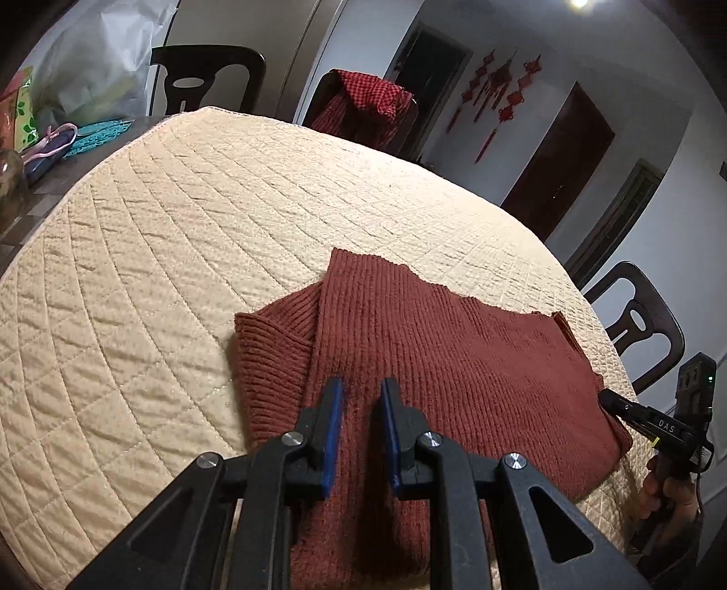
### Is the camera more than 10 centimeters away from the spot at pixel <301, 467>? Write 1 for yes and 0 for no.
0

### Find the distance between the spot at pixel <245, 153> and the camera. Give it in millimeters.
Somewhere near 304 millimeters.

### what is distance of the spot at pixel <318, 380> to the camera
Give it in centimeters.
Roughly 12.6 centimeters from the viewpoint.

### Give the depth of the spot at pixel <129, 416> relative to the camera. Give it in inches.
Around 3.4 inches.

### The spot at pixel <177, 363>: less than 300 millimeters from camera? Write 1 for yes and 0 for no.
1

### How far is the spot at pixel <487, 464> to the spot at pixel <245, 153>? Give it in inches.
Estimated: 15.6 inches.

